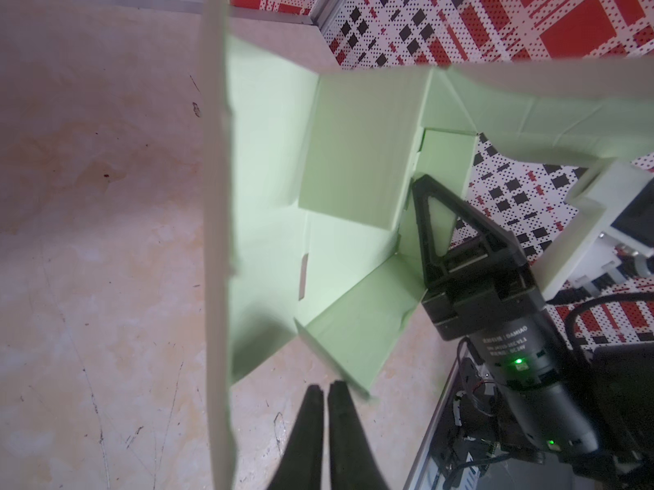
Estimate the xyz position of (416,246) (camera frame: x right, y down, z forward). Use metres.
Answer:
(0.074, 0.001, 0.231)

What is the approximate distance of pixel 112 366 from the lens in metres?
0.243

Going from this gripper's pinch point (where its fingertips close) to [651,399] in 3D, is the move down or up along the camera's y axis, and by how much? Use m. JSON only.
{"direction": "down", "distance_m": 0.028}

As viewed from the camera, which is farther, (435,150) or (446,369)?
(446,369)

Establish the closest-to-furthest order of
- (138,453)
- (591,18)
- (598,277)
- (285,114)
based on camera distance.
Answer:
1. (285,114)
2. (598,277)
3. (138,453)
4. (591,18)

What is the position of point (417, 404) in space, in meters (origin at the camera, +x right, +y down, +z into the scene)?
(0.145, 0.238, 0.445)

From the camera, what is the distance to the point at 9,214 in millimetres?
233

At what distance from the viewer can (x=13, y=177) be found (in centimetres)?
24.1

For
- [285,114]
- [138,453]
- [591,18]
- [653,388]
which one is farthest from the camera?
[591,18]

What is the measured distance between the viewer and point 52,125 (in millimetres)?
268

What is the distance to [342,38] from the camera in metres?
0.648

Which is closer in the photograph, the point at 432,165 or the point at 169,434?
the point at 432,165

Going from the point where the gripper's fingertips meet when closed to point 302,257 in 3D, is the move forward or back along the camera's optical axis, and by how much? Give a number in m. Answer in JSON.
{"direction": "forward", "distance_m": 0.031}

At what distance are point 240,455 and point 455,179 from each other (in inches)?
12.50

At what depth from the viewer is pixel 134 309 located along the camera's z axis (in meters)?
0.264

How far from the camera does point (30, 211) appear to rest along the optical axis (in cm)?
24.1

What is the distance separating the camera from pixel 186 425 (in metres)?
0.262

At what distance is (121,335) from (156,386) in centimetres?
5.4

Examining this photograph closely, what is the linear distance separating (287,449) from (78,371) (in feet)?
0.852

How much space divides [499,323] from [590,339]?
0.646 meters

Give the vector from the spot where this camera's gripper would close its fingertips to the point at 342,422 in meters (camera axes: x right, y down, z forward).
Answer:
(0.005, -0.005, -0.020)

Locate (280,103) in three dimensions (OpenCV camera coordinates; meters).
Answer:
(-0.013, -0.038, 0.078)

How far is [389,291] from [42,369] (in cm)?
27.5

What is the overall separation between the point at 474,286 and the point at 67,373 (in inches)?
12.67

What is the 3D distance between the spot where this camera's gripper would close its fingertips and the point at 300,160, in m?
0.078

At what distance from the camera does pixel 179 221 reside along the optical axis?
12.30 inches

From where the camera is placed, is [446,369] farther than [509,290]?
Yes
